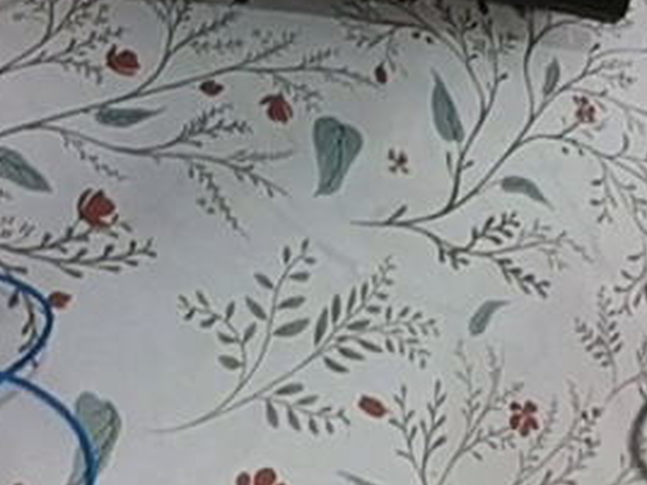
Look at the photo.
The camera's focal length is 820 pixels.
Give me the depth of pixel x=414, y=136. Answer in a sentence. The distance between the lens and pixel x=414, y=136 is 306 millimetres.
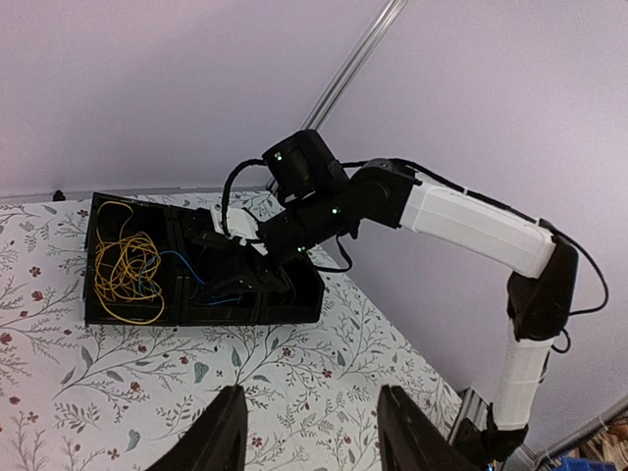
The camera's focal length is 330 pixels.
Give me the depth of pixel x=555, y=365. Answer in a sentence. The distance between the lens and pixel x=555, y=365 is 560 millimetres.
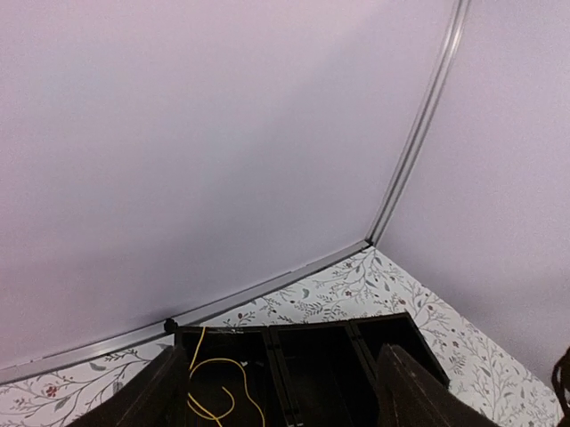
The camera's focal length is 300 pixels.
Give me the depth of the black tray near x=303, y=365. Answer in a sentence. The distance between the lens and the black tray near x=303, y=365 is 414 millimetres.
